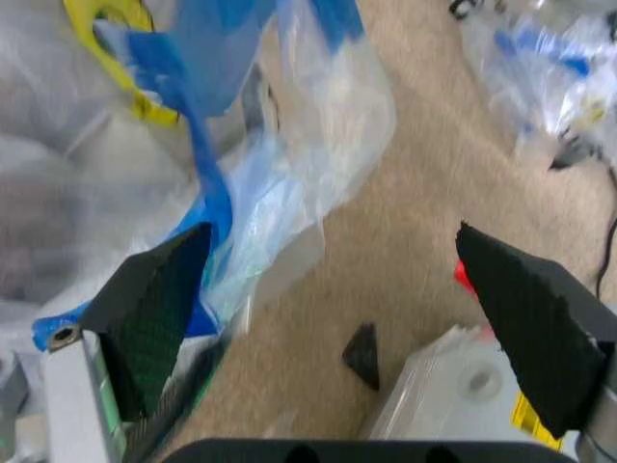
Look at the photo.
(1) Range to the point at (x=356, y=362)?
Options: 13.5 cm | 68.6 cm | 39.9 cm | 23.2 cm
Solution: 39.9 cm
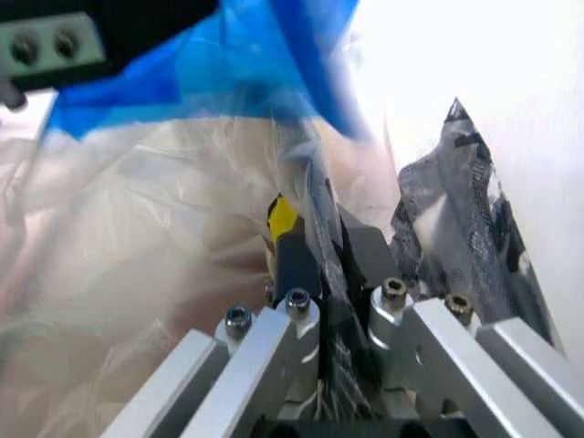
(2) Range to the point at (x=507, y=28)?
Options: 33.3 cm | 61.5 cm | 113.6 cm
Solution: 33.3 cm
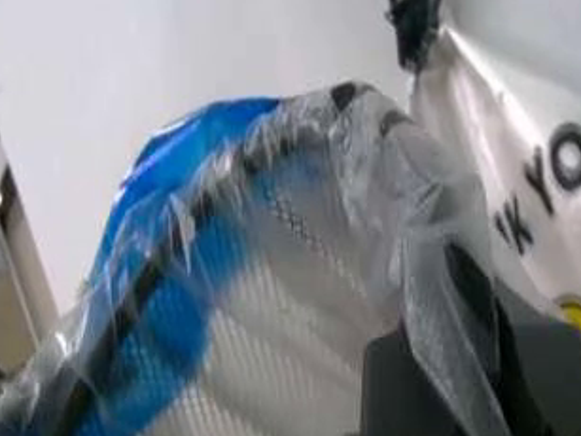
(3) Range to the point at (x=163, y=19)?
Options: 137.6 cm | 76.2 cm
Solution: 76.2 cm
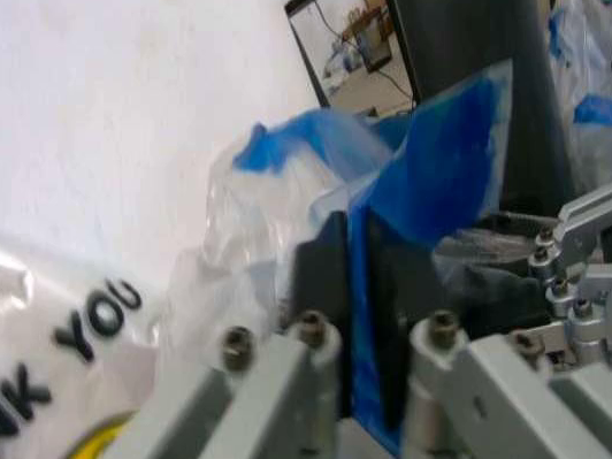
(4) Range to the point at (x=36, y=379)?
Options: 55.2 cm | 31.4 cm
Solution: 31.4 cm
